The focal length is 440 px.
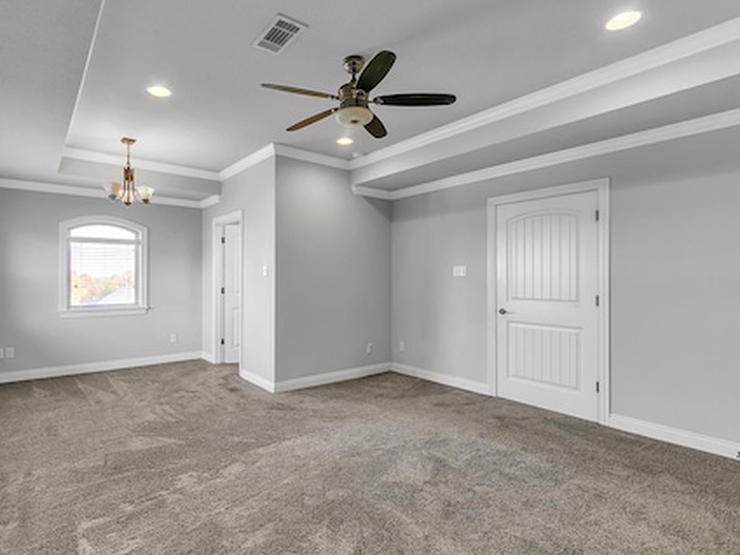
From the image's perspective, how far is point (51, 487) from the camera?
248cm

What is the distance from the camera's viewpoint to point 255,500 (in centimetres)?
250

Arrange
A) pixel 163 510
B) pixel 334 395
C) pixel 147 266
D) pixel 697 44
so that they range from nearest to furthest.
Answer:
pixel 163 510
pixel 697 44
pixel 334 395
pixel 147 266

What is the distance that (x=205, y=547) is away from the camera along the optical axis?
2048 millimetres

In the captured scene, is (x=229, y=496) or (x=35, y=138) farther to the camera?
(x=35, y=138)

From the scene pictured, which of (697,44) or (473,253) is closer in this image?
(697,44)

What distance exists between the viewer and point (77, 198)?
5292mm

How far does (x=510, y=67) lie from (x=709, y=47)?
106 centimetres

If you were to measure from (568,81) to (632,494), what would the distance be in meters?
2.76

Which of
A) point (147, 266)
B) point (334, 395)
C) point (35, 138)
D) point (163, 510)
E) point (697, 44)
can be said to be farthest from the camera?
point (147, 266)

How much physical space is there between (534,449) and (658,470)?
0.74 metres

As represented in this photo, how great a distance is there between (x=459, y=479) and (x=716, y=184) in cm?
285

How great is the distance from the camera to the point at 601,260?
411 cm

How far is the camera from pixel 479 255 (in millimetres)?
5039

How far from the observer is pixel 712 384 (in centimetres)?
357

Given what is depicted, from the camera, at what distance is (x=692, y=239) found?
3.67m

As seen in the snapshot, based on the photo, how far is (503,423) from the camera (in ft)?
13.3

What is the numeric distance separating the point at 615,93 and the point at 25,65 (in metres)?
3.71

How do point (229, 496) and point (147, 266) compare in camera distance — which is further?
point (147, 266)

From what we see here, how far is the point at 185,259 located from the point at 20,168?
93.9 inches

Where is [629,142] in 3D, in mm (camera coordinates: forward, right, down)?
(3917, 2097, -1123)

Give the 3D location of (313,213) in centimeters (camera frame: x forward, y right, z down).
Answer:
(500, -69, -74)

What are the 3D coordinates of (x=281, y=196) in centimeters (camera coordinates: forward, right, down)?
(470, -100, -89)
